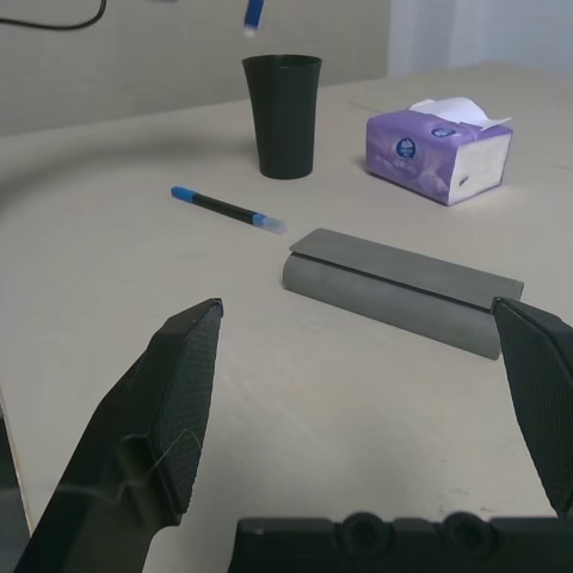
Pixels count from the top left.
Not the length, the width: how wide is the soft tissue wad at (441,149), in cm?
Around 14.9 centimeters across.

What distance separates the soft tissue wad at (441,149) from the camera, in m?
Estimated at 0.452 meters.

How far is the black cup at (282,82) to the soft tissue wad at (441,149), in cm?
Just about 16.8 centimeters.

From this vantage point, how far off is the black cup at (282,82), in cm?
Maybe 46.1 centimeters.

